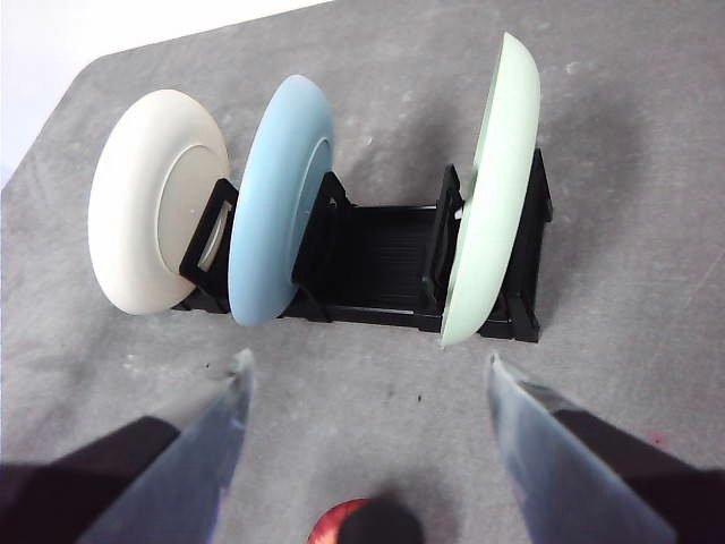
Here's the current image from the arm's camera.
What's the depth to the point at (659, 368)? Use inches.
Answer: Around 13.3in.
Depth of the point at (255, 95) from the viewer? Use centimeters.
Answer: Around 68.1cm.
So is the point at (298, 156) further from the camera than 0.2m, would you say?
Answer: yep
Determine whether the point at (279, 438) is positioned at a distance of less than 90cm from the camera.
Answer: yep
